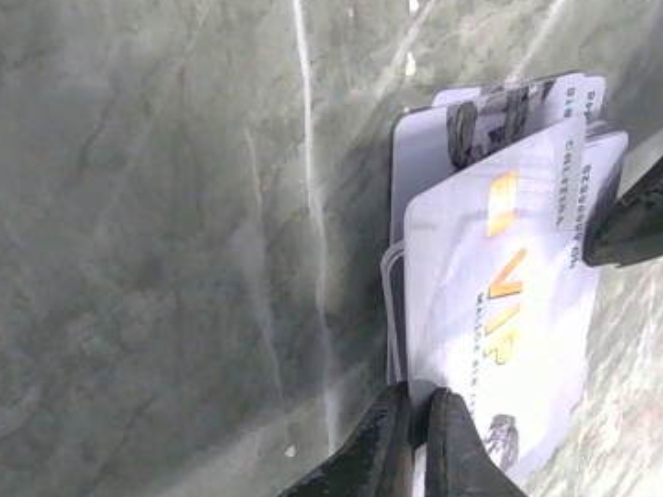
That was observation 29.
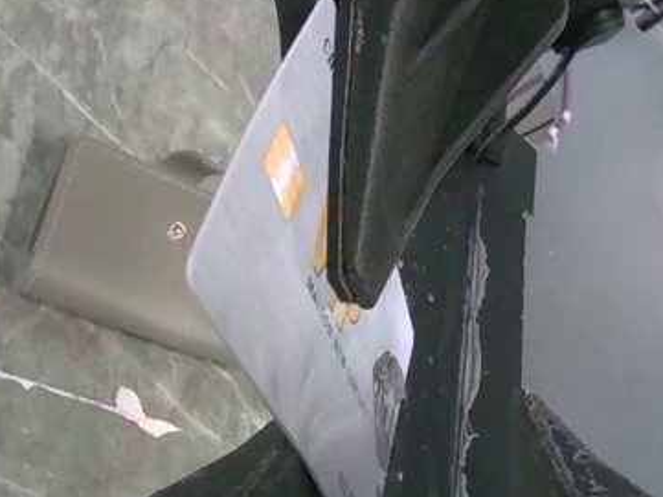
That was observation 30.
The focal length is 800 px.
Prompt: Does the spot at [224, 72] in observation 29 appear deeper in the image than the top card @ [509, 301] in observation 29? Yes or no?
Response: No.

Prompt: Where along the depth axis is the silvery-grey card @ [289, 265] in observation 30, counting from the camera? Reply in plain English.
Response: The silvery-grey card @ [289, 265] in observation 30 has a depth from the camera of 111 mm.

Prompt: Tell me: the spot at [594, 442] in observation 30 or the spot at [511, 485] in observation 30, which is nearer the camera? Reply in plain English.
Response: Between the spot at [594, 442] in observation 30 and the spot at [511, 485] in observation 30, the one more in the foreground is the spot at [511, 485] in observation 30.

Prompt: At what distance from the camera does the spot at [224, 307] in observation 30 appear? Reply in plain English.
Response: Measured from the camera, the spot at [224, 307] in observation 30 is 96 mm away.

